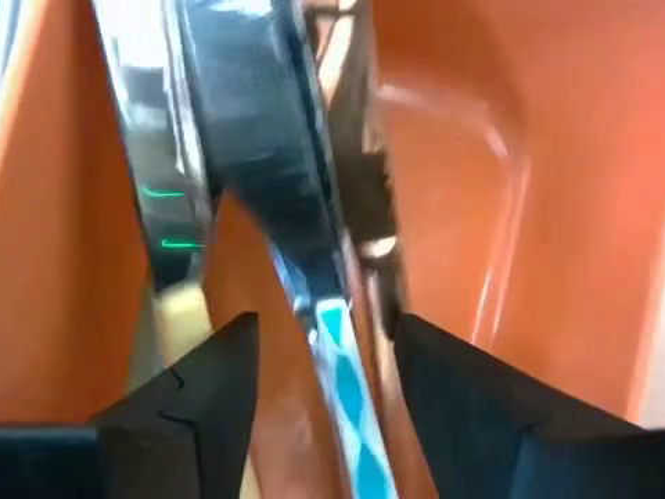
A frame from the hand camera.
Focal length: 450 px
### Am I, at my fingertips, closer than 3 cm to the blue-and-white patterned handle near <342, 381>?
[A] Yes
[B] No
A

